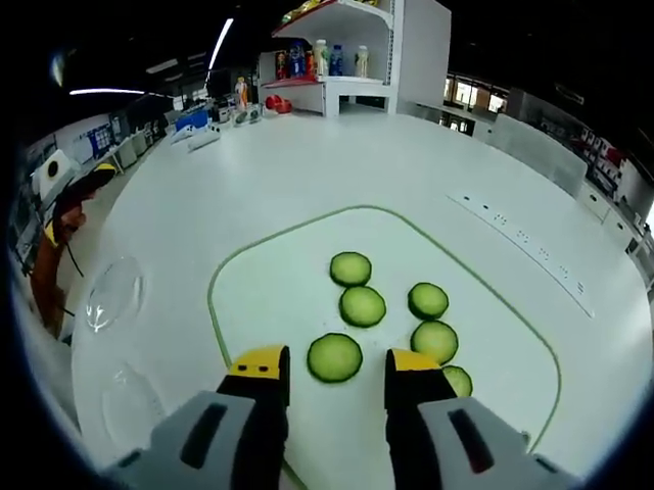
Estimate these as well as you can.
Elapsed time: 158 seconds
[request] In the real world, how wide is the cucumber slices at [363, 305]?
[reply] My estimate is 32 mm.
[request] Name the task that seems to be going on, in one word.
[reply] Picking
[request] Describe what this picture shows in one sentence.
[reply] A gripper with yellow-tipped fingers reaches over six cucumber slices on a green-edged cutting board on a white table, with a shelf of bottles and cans in the background.
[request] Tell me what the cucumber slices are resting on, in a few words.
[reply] a green-edged cutting board
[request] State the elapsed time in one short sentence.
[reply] The elapsed time is 158 seconds.
